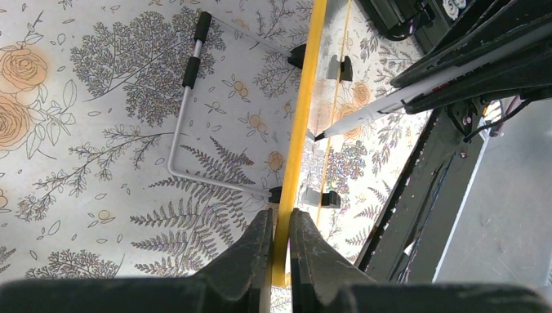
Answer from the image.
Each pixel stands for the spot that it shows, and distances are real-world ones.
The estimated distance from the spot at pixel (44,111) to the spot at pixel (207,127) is 12 cm.
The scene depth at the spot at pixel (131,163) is 28 cm.
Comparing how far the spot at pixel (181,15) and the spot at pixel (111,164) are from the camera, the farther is the spot at pixel (181,15).
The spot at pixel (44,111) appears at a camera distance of 26 cm.
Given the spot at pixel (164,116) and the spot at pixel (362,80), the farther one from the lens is the spot at pixel (362,80).
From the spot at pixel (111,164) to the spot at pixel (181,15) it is 14 cm.
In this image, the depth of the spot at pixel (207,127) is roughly 32 cm.
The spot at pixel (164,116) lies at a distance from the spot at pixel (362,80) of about 25 cm.
